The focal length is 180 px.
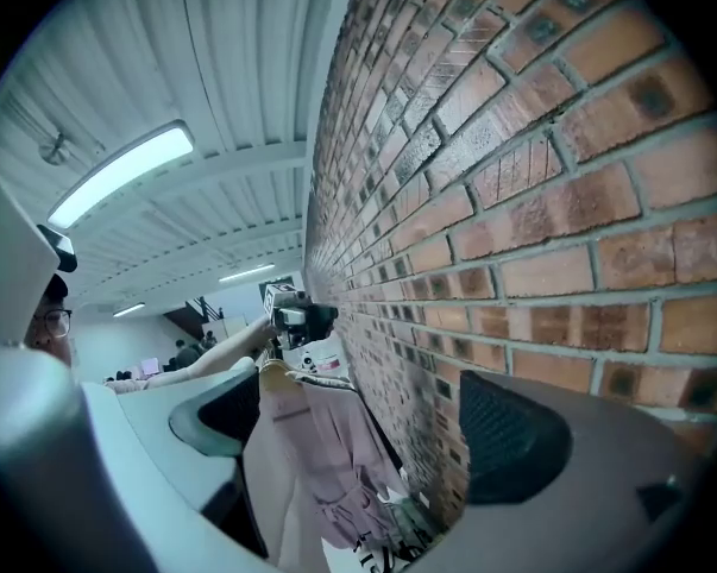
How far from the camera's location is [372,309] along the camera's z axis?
2.249 ft

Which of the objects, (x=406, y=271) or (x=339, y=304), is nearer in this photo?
(x=406, y=271)

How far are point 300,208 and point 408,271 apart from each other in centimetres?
243.6

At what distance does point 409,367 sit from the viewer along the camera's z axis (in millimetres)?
511

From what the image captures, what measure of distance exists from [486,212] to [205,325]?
7.79 meters

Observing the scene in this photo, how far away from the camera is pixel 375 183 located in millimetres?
427

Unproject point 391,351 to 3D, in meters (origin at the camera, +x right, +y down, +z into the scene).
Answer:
(0.116, 0.226, 0.607)

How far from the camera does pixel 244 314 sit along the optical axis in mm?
5751

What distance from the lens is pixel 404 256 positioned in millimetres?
404

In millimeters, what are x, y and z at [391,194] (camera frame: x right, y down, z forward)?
(75, -208, 379)

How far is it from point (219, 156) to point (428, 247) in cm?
167.6

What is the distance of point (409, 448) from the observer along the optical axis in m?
0.65

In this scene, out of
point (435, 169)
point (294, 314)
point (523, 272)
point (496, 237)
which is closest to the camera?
point (523, 272)

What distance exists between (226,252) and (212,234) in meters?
0.86

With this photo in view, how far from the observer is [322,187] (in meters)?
0.90

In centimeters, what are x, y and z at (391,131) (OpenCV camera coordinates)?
(6.9, -32.0, 30.2)

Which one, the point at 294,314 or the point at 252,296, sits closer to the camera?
the point at 294,314

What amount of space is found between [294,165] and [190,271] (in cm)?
356.8

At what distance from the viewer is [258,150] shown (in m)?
1.11

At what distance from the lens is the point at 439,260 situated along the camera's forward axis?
30.7cm

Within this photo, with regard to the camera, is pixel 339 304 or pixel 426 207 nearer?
pixel 426 207

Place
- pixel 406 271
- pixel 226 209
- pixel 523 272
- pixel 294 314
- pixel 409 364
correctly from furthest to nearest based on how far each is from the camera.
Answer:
pixel 226 209
pixel 409 364
pixel 406 271
pixel 294 314
pixel 523 272

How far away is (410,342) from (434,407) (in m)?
0.19
